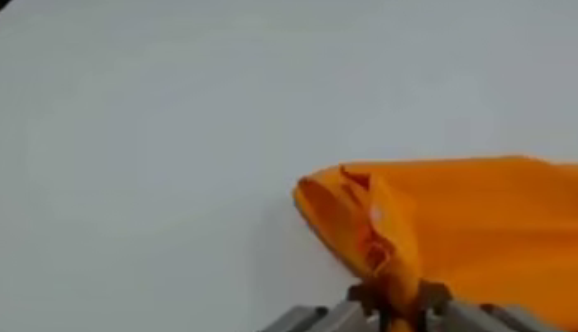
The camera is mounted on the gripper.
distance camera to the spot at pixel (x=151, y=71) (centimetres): 38
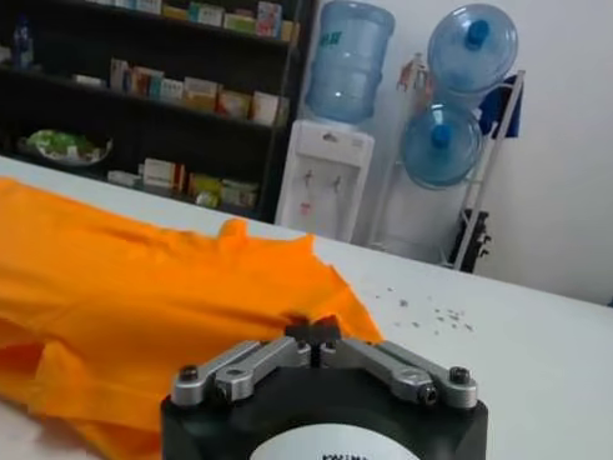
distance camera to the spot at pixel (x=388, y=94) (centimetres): 161
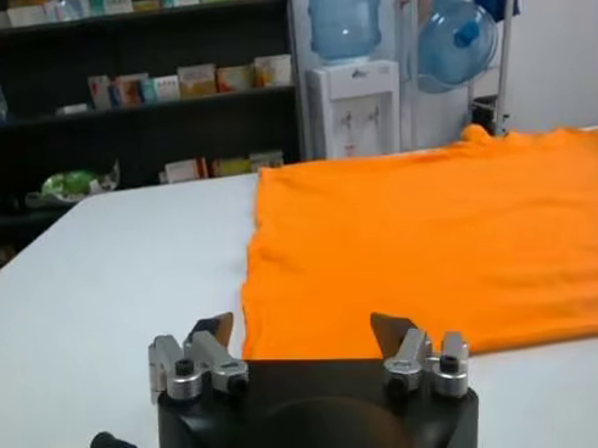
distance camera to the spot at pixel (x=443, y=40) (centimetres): 142
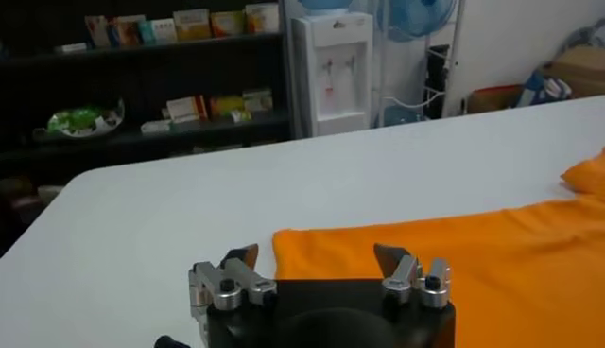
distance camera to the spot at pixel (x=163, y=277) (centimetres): 28
